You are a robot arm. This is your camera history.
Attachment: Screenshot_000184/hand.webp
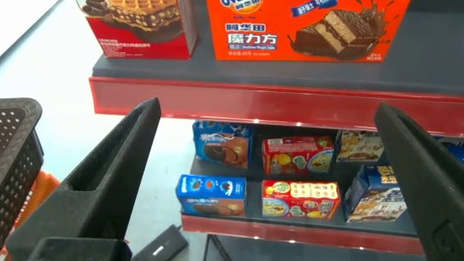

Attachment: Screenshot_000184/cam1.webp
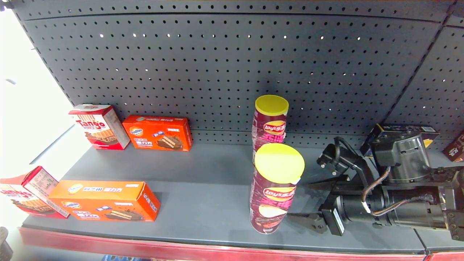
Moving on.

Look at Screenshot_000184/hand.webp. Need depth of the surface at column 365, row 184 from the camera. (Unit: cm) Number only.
42.8
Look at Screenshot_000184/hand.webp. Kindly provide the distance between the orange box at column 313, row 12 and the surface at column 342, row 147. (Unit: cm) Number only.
39.3
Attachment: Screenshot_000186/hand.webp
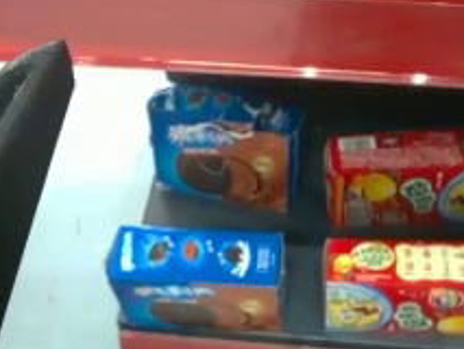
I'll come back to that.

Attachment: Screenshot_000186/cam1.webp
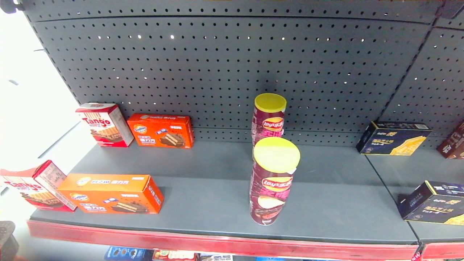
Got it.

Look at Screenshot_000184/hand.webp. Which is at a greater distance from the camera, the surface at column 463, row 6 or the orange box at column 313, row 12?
surface at column 463, row 6
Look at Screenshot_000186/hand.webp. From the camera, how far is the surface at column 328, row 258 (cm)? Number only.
50.6
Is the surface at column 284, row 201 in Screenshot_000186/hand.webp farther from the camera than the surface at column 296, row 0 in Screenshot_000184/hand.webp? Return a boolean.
true
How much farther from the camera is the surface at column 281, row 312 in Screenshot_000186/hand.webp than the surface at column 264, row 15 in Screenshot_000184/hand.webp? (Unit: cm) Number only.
29.5
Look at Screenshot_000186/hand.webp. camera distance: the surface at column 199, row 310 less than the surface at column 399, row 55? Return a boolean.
false
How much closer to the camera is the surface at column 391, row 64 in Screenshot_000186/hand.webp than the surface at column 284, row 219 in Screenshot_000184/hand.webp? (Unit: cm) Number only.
25.1
